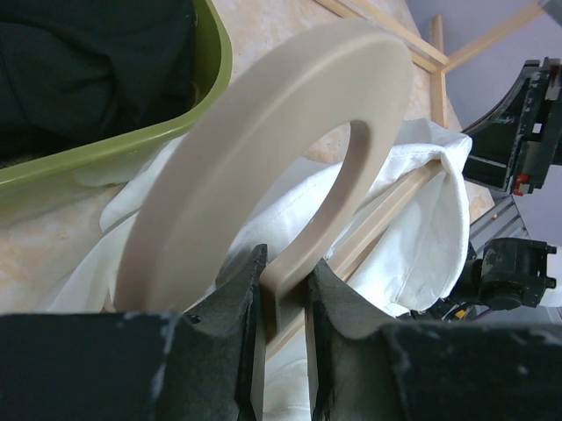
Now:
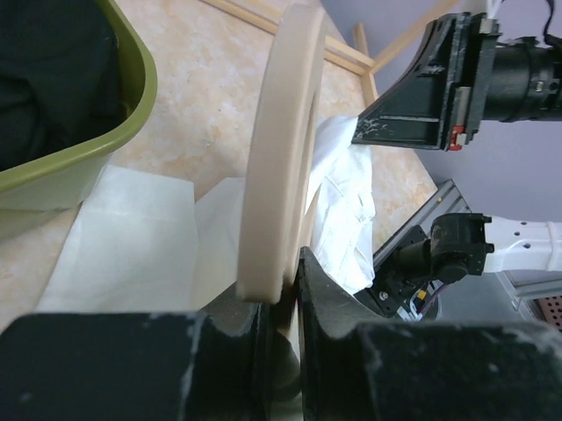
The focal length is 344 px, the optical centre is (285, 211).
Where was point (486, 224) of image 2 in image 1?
[550, 256]
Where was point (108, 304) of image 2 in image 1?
hidden
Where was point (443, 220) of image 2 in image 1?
[499, 244]
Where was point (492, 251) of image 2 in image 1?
[553, 286]
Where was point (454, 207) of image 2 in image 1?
[510, 226]
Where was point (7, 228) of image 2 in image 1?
[69, 195]
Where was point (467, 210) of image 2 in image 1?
[524, 232]
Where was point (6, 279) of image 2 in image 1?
[62, 241]
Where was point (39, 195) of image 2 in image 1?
[104, 169]
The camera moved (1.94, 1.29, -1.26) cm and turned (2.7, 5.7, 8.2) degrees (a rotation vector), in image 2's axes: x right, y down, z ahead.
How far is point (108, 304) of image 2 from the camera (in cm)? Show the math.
In image 1: hidden, so can't triangulate
Depth ≈ 32.9 cm
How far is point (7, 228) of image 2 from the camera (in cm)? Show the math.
In image 1: (69, 195)
Lens distortion: small
Corrected for the turn = (69, 195) rotated by (-2.7, -5.7, -8.2) degrees = (19, 246)
Parallax in y = 246 - 228 = 18 px
Pixels from centre = 246 - 211 = 35 px
Depth = (focal length × move down - pixels from centre × move ahead) / parallax = (344 × 1.29 - 35 × (-1.26)) / 18 = (443.76 - (-44.1)) / 18 = 487.86 / 18 = 27.1 cm
